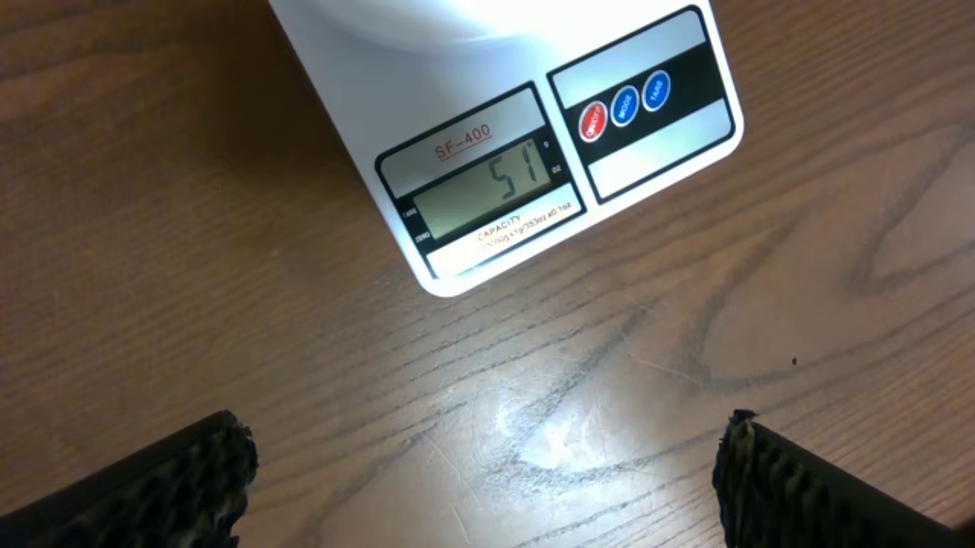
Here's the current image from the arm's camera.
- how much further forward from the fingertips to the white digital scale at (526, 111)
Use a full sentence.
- The forward offset of the white digital scale at (526, 111) from the gripper's fingertips along the tool axis is 12.5 centimeters.
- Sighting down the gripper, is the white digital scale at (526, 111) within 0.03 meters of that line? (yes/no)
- No
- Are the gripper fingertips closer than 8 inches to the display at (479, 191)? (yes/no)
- Yes
